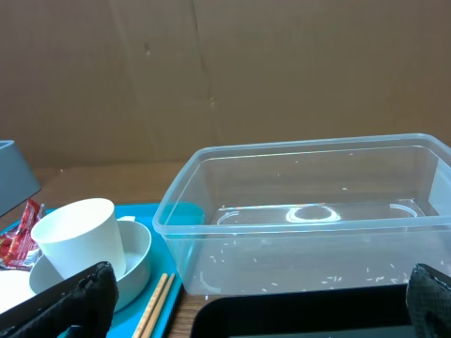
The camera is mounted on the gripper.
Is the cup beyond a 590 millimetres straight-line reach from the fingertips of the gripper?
No.
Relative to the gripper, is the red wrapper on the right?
No.
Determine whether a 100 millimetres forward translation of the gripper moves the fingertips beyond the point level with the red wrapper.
No.
